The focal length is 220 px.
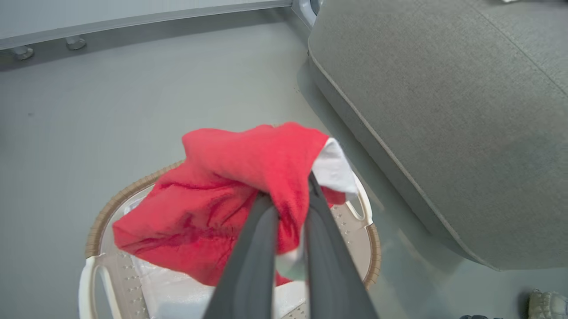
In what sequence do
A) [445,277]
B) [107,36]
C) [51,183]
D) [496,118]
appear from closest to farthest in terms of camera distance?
[496,118]
[51,183]
[445,277]
[107,36]

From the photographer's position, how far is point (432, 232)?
0.392m

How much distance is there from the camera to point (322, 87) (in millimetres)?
464

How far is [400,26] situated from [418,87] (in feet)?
0.283

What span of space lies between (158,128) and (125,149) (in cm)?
6.9

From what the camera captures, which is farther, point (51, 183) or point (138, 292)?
point (51, 183)

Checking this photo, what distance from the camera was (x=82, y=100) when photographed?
1.338 ft

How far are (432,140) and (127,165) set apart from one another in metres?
0.496

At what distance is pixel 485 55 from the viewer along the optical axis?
0.234 m

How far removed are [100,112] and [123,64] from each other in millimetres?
131

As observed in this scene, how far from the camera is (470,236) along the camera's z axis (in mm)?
310

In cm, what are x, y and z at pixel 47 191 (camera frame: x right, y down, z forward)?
(-38.4, 6.3, 32.9)

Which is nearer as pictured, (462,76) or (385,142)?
(462,76)

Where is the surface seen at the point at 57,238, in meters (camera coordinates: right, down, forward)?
(-0.344, 0.131, 0.307)

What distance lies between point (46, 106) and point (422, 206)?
2.354ft

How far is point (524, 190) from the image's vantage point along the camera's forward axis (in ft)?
0.777

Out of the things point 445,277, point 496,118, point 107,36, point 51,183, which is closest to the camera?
point 496,118

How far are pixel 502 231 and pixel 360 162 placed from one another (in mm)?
261

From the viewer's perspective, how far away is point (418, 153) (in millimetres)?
329

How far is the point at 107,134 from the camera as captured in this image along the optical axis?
0.392 metres

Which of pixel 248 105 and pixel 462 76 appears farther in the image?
pixel 248 105

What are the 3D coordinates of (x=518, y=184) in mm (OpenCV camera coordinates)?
(277, 39, 240)

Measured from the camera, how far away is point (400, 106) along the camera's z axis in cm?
32.4
